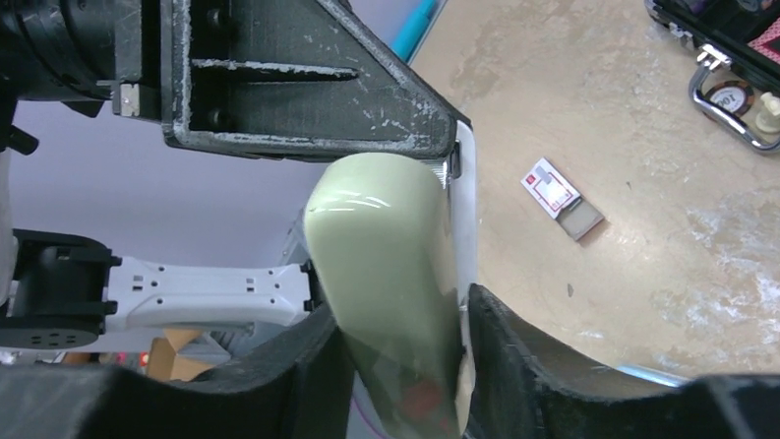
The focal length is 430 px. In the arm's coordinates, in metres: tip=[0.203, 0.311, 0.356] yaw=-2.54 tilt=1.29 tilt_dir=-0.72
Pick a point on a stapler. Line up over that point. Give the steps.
Stapler: pixel (380, 256)
Going straight down, the gripper lands at: (655, 376)
Gap right in the picture ≈ 0.039 m (measured in the arm's xy plane; from this camera angle, the point appears left of the landing spot)
Gap up in the picture ≈ -0.002 m
Picture right, in the arm's axes = (cos(yaw), sin(yaw)) = (cos(-2.54), sin(-2.54)) = (-0.824, -0.566)
Picture up, in the arm's axes = (-sin(yaw), cos(yaw)) = (0.566, -0.824)
Move = gap right × picture right + gap up × picture up = 0.039 × (-0.824, -0.566) + (-0.002) × (0.566, -0.824) = (-0.033, -0.020) m
Goal = tip + move = (0.203, 0.311) + (-0.033, -0.020) = (0.170, 0.291) m
Distance to move = √((-0.033)² + (-0.020)²) = 0.039 m
Lined up before moving (within 0.02 m)? 0.039 ≥ 0.02, so no
